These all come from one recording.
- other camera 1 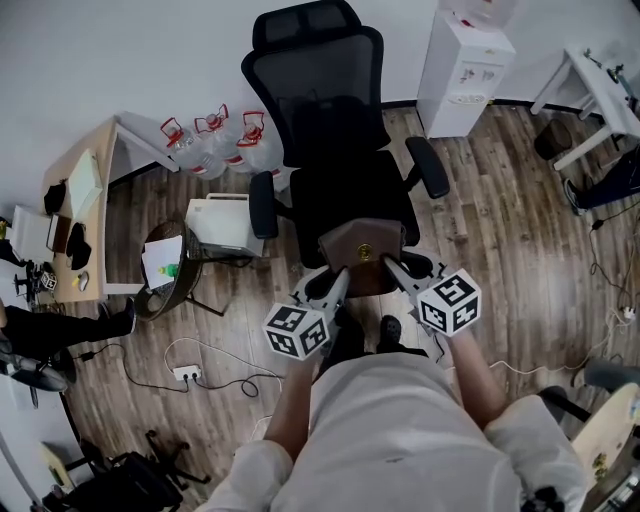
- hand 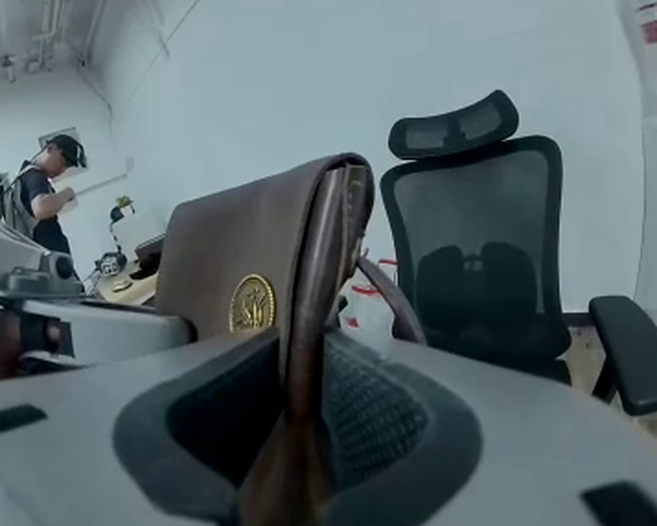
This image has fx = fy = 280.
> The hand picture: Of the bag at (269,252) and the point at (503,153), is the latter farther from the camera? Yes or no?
Yes
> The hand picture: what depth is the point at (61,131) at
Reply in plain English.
I'd estimate 201.1 cm.
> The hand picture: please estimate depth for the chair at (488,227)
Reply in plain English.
Roughly 69.3 cm from the viewpoint.
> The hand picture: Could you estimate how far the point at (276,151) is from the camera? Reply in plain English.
I'd say 137.8 cm.
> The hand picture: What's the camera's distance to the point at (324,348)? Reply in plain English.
That's 11.2 cm.
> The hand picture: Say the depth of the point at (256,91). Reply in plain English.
The depth is 122.4 cm.
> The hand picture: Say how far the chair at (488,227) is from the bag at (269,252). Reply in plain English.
About 73.3 cm, straight-line.
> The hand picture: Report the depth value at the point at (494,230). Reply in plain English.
Around 68.5 cm.
